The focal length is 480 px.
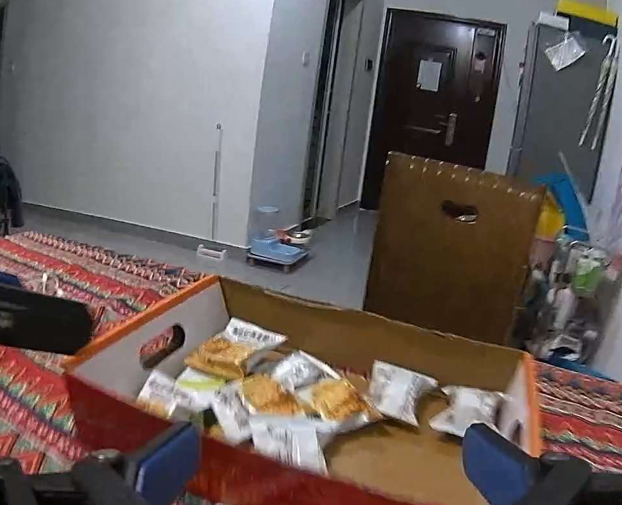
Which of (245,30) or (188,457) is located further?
(245,30)

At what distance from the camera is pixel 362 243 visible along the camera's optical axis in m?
3.694

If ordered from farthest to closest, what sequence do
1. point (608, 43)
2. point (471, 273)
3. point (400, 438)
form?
point (608, 43) → point (471, 273) → point (400, 438)

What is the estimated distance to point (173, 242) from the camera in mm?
3151

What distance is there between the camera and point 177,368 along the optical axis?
0.423 m

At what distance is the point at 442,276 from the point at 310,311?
28.16 inches

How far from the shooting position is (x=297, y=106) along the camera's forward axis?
3.206m

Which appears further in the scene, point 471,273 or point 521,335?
point 521,335

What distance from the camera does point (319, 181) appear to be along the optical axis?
395.8 centimetres

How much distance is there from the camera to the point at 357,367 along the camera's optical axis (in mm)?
463

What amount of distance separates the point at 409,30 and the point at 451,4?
505 millimetres

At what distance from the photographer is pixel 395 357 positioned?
447mm

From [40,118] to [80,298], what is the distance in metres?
3.669

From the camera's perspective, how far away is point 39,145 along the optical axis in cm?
349.4

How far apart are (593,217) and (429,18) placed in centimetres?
281.3

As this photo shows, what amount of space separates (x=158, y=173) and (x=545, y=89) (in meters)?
2.500

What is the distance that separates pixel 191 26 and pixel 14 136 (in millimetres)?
2088

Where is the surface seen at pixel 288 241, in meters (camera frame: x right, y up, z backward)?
(-0.144, 0.072, -3.109)

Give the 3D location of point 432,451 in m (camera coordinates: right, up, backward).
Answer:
(0.100, -0.162, -0.360)

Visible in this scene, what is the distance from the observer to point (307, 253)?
3155 mm

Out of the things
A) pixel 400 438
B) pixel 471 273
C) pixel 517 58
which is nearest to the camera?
pixel 400 438

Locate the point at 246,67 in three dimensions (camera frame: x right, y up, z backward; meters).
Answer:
(-0.384, 1.110, -2.689)

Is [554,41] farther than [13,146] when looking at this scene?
No
